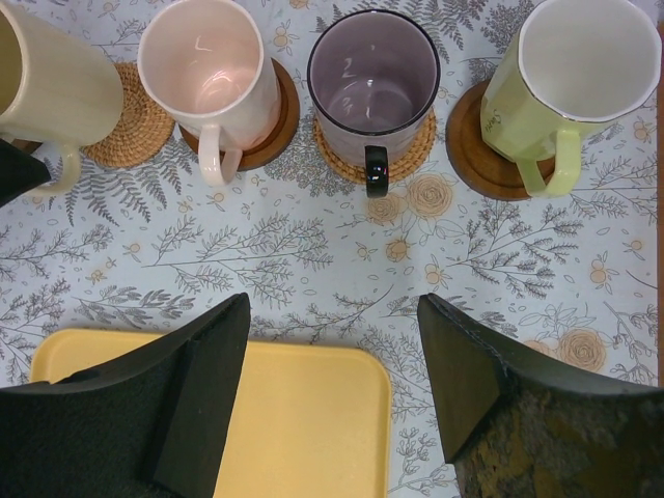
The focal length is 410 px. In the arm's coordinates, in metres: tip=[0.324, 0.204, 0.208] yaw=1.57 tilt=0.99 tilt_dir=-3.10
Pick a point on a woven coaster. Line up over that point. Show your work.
Woven coaster: pixel (143, 129)
Going straight down, the gripper lands at: (351, 303)
Gap right in the picture ≈ -0.187 m
Gap up in the picture ≈ 0.155 m
Picture right, in the arm's axes = (cos(yaw), sin(yaw)) = (cos(1.57), sin(1.57)) = (0.001, 1.000)
Picture up, in the arm's axes = (-sin(yaw), cos(yaw)) = (-1.000, 0.001)
Move = gap right × picture right + gap up × picture up = -0.187 × (0.001, 1.000) + 0.155 × (-1.000, 0.001) = (-0.155, -0.187) m
Target = tip + move = (0.324, 0.204) + (-0.155, -0.187) = (0.169, 0.017) m
Distance to move = √((-0.155)² + (-0.187)²) = 0.243 m
Lined up before moving (within 0.02 m)? 0.243 ≥ 0.02, so no
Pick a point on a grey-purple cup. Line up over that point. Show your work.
Grey-purple cup: pixel (375, 62)
Going straight down, the gripper lands at: (351, 303)
Gap right in the picture ≈ 0.021 m
Gap up in the picture ≈ 0.188 m
Picture right, in the arm's axes = (cos(yaw), sin(yaw)) = (cos(1.57), sin(1.57)) = (0.001, 1.000)
Picture up, in the arm's axes = (-sin(yaw), cos(yaw)) = (-1.000, 0.001)
Move = gap right × picture right + gap up × picture up = 0.021 × (0.001, 1.000) + 0.188 × (-1.000, 0.001) = (-0.188, 0.021) m
Target = tip + move = (0.324, 0.204) + (-0.188, 0.021) = (0.136, 0.225) m
Distance to move = √((-0.188)² + 0.021²) = 0.189 m
Lined up before moving (within 0.02 m)? 0.189 ≥ 0.02, so no
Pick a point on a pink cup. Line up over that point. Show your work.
Pink cup: pixel (205, 70)
Going straight down, the gripper lands at: (351, 303)
Gap right in the picture ≈ -0.117 m
Gap up in the picture ≈ 0.189 m
Picture right, in the arm's axes = (cos(yaw), sin(yaw)) = (cos(1.57), sin(1.57)) = (0.001, 1.000)
Picture up, in the arm's axes = (-sin(yaw), cos(yaw)) = (-1.000, 0.001)
Move = gap right × picture right + gap up × picture up = -0.117 × (0.001, 1.000) + 0.189 × (-1.000, 0.001) = (-0.189, -0.117) m
Target = tip + move = (0.324, 0.204) + (-0.189, -0.117) = (0.135, 0.087) m
Distance to move = √((-0.189)² + (-0.117)²) = 0.222 m
Lined up before moving (within 0.02 m)? 0.222 ≥ 0.02, so no
